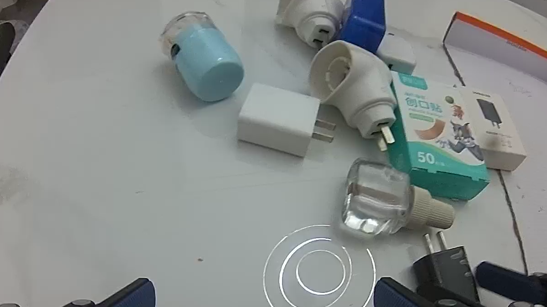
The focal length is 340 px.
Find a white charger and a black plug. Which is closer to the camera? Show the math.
White charger: pixel (280, 119), depth ≈ 21.7 cm
Black plug: pixel (443, 272), depth ≈ 18.2 cm
Compare the depths: 18.2 < 21.7
Closer: black plug
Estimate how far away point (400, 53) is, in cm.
27.0
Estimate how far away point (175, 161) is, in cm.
22.5
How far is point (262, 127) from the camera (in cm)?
21.9
